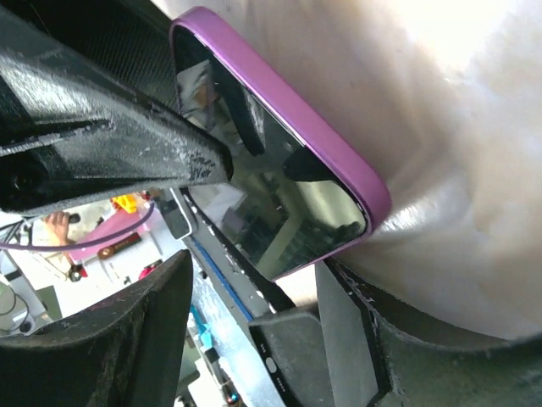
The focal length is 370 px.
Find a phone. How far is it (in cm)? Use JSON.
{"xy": [303, 203], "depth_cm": 10.1}
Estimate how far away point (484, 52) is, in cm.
6.1
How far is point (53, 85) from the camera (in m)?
0.095
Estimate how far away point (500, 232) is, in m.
0.074
